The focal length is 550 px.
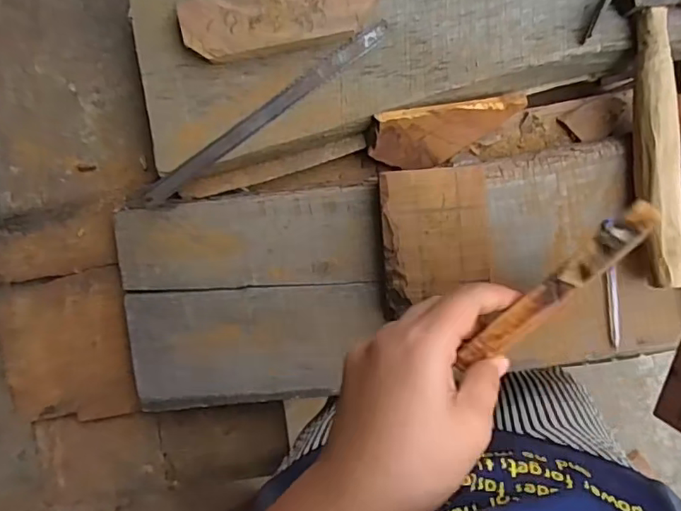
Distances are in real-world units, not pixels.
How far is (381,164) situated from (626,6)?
11.22 inches

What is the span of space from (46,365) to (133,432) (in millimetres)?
123

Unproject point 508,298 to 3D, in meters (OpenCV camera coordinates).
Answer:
(0.090, 0.023, 0.295)

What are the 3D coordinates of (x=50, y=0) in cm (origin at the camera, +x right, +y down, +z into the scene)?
(-32.8, -28.9, 63.3)

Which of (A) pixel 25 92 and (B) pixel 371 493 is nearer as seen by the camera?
(B) pixel 371 493

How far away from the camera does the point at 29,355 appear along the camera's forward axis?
2.063ft

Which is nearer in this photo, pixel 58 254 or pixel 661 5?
pixel 661 5

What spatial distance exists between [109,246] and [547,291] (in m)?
0.50

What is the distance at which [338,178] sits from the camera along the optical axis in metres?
0.62

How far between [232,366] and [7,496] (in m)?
1.18

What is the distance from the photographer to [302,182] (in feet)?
2.03

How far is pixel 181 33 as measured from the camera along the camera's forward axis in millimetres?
547

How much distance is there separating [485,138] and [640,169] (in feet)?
0.51

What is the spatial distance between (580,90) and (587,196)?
0.496 feet

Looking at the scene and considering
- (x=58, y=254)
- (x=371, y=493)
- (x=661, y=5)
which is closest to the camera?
(x=371, y=493)

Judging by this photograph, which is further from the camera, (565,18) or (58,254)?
(58,254)

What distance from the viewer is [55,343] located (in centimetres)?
62.7

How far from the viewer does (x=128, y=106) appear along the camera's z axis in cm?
63.4

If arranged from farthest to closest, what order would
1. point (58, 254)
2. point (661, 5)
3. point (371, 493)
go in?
point (58, 254), point (661, 5), point (371, 493)

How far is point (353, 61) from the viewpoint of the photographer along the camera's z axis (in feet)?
1.84

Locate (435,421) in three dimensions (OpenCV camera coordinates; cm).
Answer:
(4.3, 7.6, 25.2)

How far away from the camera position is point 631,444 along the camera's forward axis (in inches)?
49.33

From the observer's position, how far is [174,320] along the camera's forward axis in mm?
598
